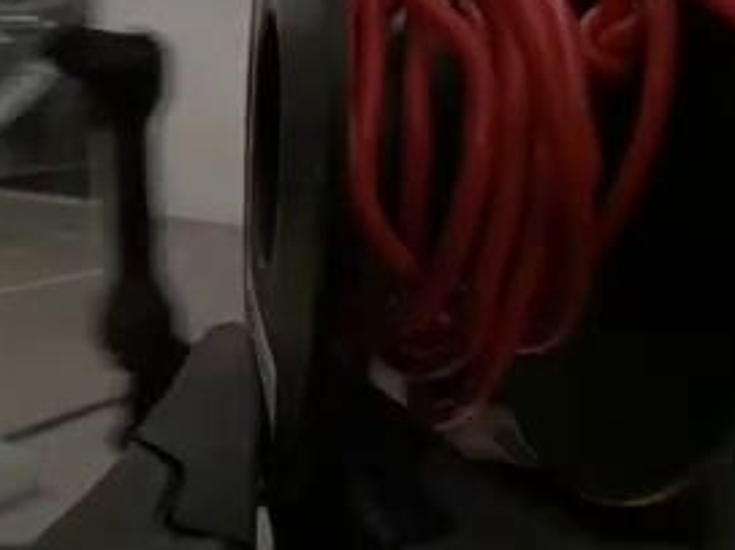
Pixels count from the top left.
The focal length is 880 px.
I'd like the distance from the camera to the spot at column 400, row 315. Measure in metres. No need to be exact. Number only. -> 0.10
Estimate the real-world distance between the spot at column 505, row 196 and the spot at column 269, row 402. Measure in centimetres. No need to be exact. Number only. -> 3
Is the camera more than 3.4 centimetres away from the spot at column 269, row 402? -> Yes.
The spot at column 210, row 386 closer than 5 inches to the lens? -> Yes.
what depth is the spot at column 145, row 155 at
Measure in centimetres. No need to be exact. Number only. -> 79
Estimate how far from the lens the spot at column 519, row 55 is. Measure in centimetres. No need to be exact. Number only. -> 10
